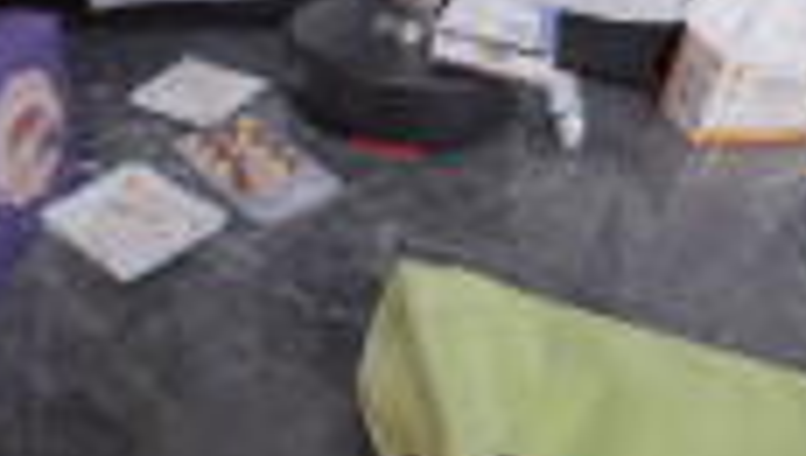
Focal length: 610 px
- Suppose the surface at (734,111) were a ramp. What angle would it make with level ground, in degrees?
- Approximately 86°.
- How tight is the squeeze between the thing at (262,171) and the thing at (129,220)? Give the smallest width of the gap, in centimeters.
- Approximately 1.7cm.
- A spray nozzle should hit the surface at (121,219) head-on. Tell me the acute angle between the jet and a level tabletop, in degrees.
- Approximately 87°.
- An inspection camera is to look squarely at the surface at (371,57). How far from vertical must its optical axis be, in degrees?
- Approximately 5°.
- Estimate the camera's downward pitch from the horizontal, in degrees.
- Approximately 41°.
